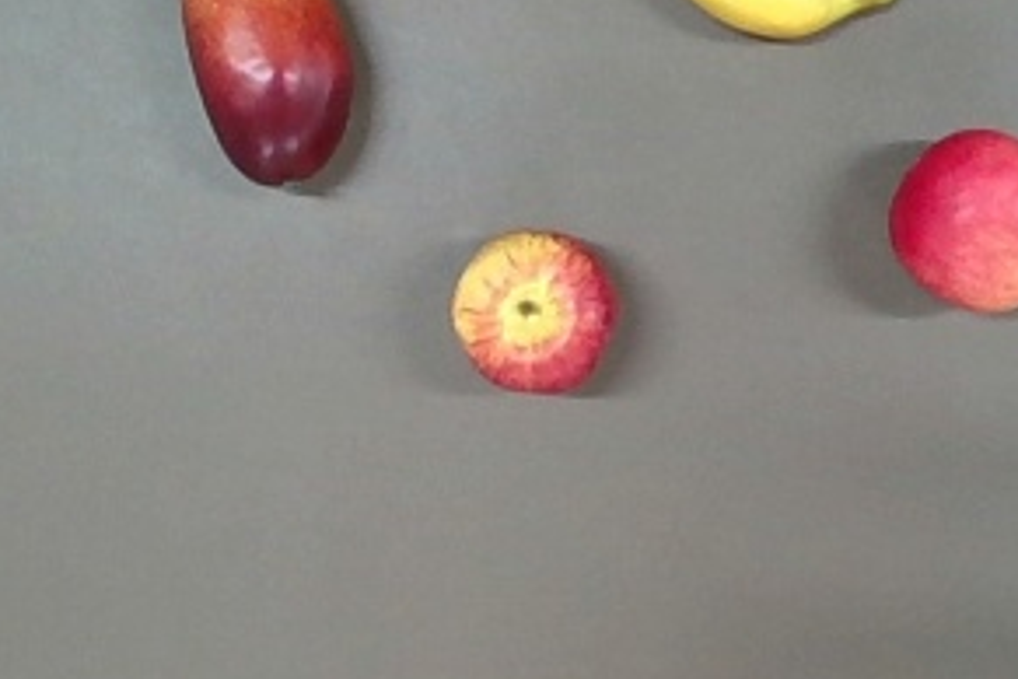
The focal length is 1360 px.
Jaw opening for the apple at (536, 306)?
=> 7.0 centimeters
